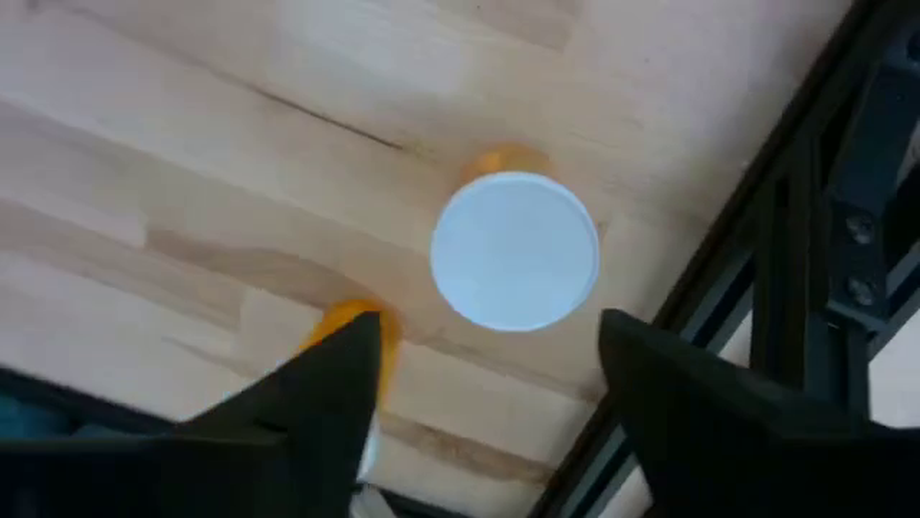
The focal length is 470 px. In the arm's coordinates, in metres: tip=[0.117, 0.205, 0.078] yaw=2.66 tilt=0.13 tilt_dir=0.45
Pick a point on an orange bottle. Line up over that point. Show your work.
Orange bottle: at (513, 251)
Spot straight below the gripper: (500, 283)
Offset right in the image ~ 0.003 m
Offset up in the image ~ 0.011 m
Image right, in the arm's axes = (cos(yaw), sin(yaw)) = (cos(2.66), sin(2.66)) = (-0.886, 0.463)
Image up, in the arm's axes = (-sin(yaw), cos(yaw)) = (-0.463, -0.886)
Move = offset right * image right + offset up * image up = 0.003 * (-0.886, 0.463) + 0.011 * (-0.463, -0.886) = (-0.008, -0.008) m
Goal = tip + move = (0.117, 0.205) + (-0.008, -0.008) = (0.109, 0.197) m
Length of the move = sqrt((-0.008)**2 + (-0.008)**2) = 0.011 m
Lined up before the move (within 0.02 m)? 0.011 < 0.02, so yes
